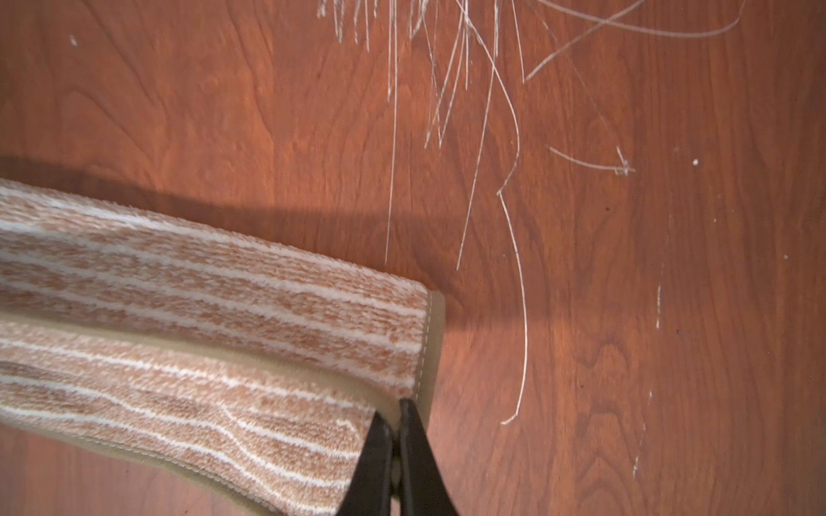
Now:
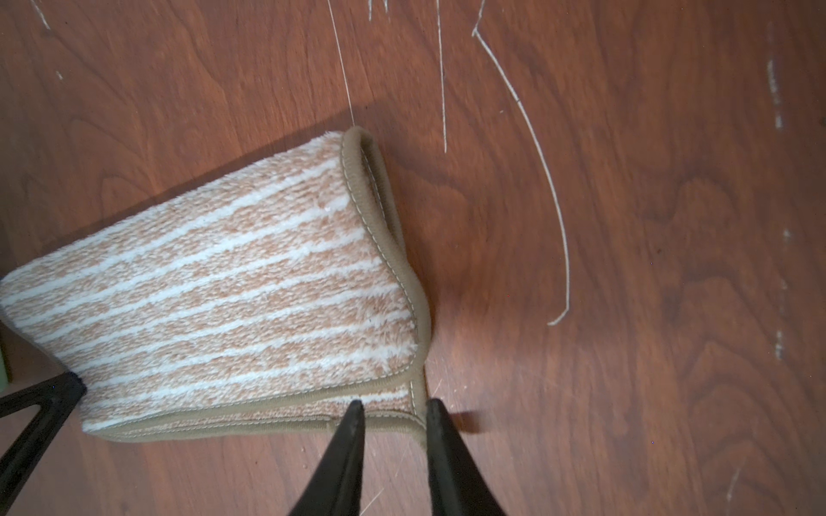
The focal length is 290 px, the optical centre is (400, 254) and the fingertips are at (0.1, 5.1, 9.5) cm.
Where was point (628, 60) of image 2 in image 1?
[588, 254]
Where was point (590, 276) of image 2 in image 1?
[536, 393]
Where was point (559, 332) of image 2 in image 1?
[507, 431]
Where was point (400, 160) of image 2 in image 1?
[419, 262]
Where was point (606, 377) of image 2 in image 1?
[531, 471]
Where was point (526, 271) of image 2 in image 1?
[494, 379]
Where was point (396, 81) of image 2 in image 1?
[433, 201]
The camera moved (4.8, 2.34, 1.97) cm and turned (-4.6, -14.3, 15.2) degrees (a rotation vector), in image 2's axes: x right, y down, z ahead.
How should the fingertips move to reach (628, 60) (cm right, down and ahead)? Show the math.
Match in image 1: (588, 254)
Lens distortion: small, but non-square pixels can throw off triangulation
Estimated depth ≈ 10.5 cm
Right of the camera ≈ 8.3 cm
Down from the camera ≈ -6.6 cm
From the fingertips = (right, down, depth) - fingertips = (8.3, -6.6, 10.5) - (0.1, 5.1, 9.5) = (8.2, -11.7, 1.0) cm
Between the fingers? no
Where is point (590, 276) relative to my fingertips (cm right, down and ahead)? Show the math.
Match in image 1: (536, 393)
Lens distortion: small
Corrected for the turn = (536, 393) rotated by (4.6, 14.3, -15.2) degrees = (667, 332)
Parallax in x = 667 - 590 = 77 px
Pixels from centre = 667 - 400 = 267 px
Depth = (focal length · move right - pixels from centre · move ahead) / parallax = (290 · 4.8 - 267 · 1.97) / 77 = (1392 - 525.99) / 77 = 866.01 / 77 = 11.2 cm
Right of the camera = (x - centre x) · depth / focal length = (590 - 400) · 11.2 / 290 = 7.3 cm
Down from the camera = (y - centre y) · depth / focal length = (276 - 254) · 11.2 / 290 = 0.8 cm
From the fingertips = (right, down, depth) - fingertips = (7.3, 0.8, 11.2) - (0.1, 5.1, 9.5) = (7.2, -4.3, 1.7) cm
Between the fingers? no
